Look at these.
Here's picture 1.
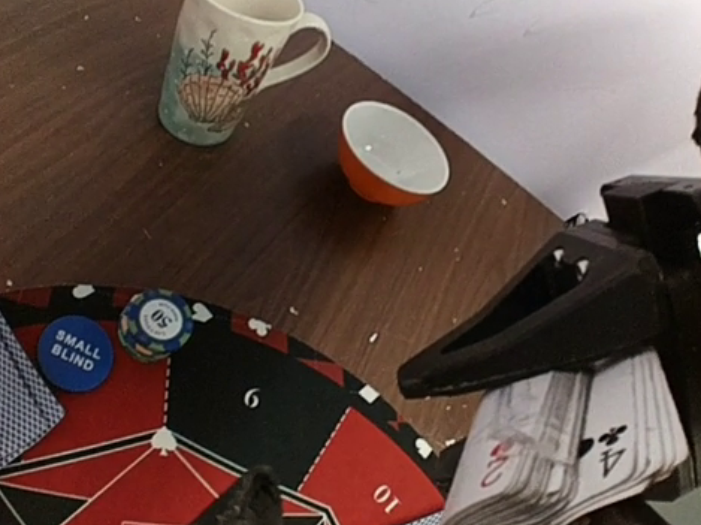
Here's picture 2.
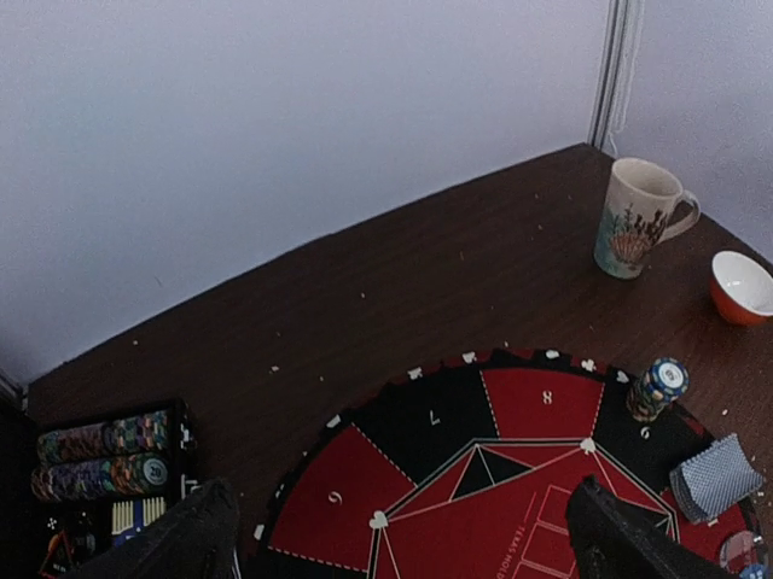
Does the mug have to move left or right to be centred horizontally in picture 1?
right
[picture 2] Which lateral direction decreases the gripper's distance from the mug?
right
